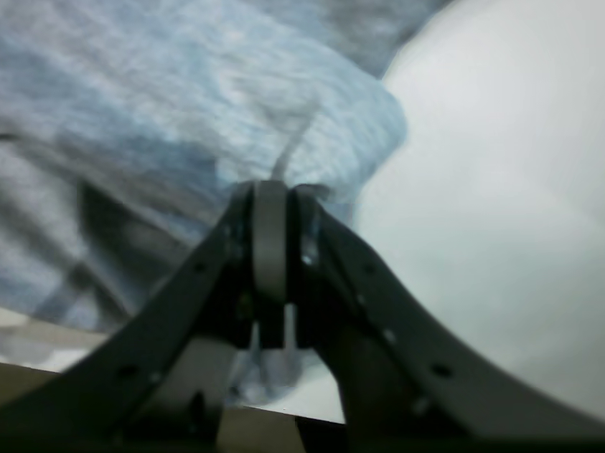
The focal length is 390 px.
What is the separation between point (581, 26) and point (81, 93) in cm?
19.9

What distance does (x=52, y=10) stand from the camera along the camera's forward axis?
0.12m

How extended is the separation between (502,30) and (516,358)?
19.3cm

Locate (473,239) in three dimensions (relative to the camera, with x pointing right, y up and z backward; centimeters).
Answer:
(8.7, -0.6, -20.0)

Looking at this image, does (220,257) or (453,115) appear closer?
(220,257)

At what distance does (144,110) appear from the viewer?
0.13 meters

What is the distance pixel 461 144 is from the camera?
0.18 metres

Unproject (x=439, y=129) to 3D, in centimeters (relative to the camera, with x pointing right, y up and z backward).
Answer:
(6.0, 4.2, -17.2)

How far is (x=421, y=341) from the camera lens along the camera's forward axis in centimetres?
6.4

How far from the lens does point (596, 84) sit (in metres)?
0.18

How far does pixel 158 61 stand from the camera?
5.11 inches

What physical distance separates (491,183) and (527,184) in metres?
0.02

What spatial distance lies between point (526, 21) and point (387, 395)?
16.8cm

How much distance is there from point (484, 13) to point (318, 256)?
133mm

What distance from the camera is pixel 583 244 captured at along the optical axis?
217 millimetres

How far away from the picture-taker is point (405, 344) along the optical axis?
62 mm

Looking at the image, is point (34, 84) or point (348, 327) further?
point (34, 84)

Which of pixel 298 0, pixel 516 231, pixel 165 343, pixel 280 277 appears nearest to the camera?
pixel 165 343

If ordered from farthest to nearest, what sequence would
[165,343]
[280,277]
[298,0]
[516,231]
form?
[516,231], [298,0], [280,277], [165,343]

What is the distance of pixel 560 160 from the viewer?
0.19m

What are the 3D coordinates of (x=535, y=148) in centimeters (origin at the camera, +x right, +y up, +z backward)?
(11.0, 3.7, -18.6)

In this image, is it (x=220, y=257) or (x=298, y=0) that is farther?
(x=298, y=0)

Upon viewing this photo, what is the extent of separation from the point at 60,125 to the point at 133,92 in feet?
0.08
